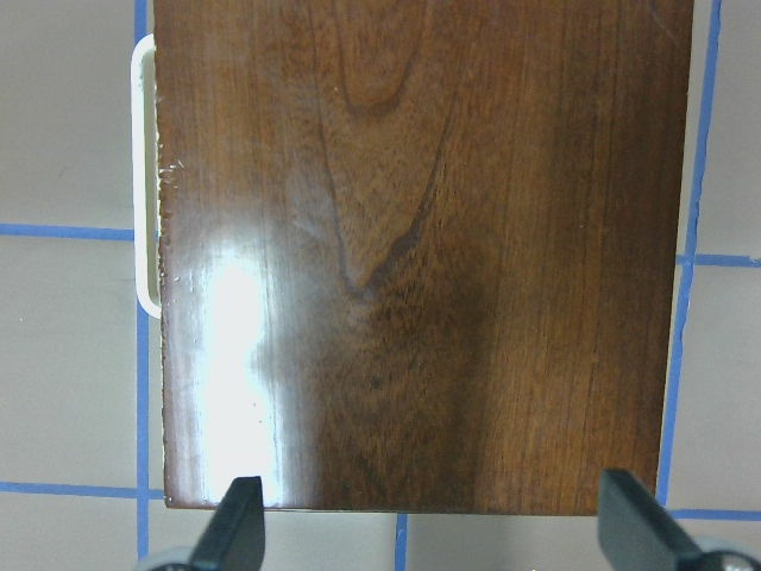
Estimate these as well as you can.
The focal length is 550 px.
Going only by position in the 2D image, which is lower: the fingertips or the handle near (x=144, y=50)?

the fingertips

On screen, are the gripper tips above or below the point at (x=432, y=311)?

below

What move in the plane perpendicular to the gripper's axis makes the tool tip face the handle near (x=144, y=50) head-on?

left 15.3 cm and up 17.6 cm

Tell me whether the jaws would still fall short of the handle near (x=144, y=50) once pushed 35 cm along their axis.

no

